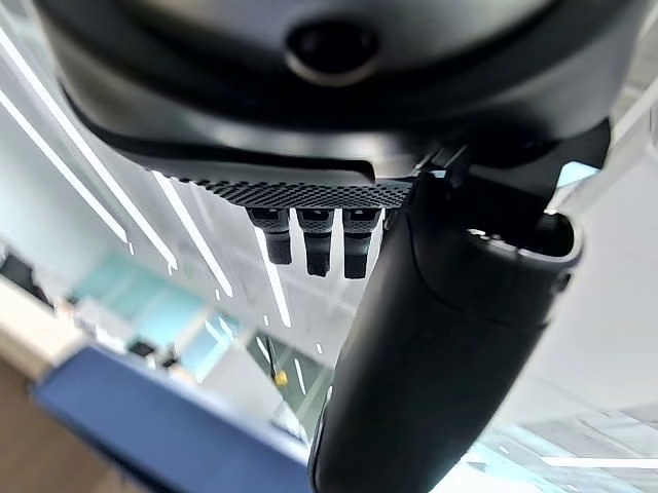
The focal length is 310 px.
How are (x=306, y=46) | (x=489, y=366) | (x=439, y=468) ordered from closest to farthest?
(x=306, y=46)
(x=489, y=366)
(x=439, y=468)

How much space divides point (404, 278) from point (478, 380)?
0.090 feet

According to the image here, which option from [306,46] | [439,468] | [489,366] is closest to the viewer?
[306,46]

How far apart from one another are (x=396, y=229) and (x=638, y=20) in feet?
0.158

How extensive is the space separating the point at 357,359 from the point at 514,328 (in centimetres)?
4.0

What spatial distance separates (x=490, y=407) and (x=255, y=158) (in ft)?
0.244

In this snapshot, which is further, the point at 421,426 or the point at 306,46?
the point at 421,426

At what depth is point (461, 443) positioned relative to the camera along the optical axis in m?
0.079

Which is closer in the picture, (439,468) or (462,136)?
(462,136)

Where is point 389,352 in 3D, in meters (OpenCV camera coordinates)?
(0.011, 0.022, 0.073)

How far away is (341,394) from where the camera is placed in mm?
91

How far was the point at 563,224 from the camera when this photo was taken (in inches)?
2.37

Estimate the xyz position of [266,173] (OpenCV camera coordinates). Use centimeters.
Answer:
(-1.6, -1.7, 6.4)

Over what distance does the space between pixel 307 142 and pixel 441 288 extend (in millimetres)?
37

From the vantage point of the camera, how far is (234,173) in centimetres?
6.6

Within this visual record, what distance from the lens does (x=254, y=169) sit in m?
0.063

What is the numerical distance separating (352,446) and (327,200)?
0.072 m

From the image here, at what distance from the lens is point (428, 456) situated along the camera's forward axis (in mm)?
82

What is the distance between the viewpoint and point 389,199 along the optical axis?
8.6cm

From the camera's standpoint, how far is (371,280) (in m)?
0.080

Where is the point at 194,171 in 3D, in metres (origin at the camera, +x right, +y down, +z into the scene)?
(-0.032, -0.019, 0.067)

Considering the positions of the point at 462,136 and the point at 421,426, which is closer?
the point at 462,136

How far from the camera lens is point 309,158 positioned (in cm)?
5.7
